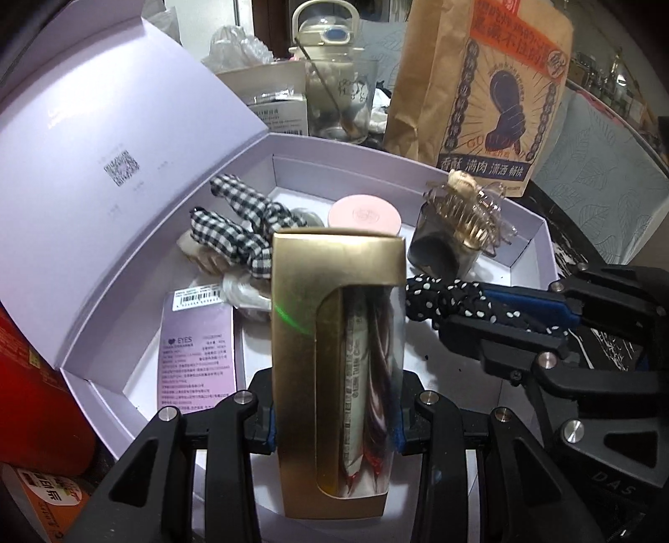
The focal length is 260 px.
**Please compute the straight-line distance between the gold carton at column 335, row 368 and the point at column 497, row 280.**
Measured in 3D, the distance from the gold carton at column 335, row 368 to the point at column 497, row 280 is 6.4 inches.

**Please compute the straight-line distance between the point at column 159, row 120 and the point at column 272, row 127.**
Measured in 3D, the distance from the point at column 159, row 120 to the point at column 272, row 127 is 4.8 inches.

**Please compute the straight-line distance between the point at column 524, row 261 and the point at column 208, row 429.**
Measured in 3D, the distance from the point at column 524, row 261 to the point at column 208, row 429 is 8.2 inches.

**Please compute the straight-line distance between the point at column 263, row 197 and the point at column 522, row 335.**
Measured in 3D, the distance from the point at column 263, row 197 to the point at column 522, row 335 is 5.1 inches.

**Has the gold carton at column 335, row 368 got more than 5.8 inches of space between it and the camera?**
no

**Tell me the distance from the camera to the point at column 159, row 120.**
The distance from the camera to the point at column 159, row 120 is 4.5 inches.

